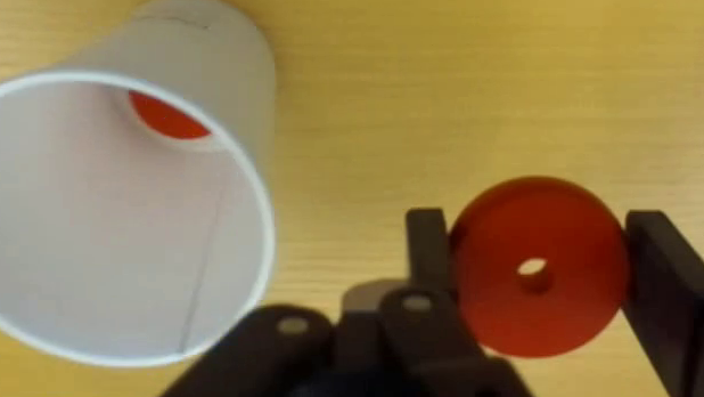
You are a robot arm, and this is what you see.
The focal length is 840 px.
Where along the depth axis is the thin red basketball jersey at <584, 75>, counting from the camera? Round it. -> No thin red basketball jersey in view, so I can't say.
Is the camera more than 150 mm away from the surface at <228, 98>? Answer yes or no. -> Yes.
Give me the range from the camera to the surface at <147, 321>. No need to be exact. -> Roughly 247 mm.
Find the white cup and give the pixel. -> <99, 224>
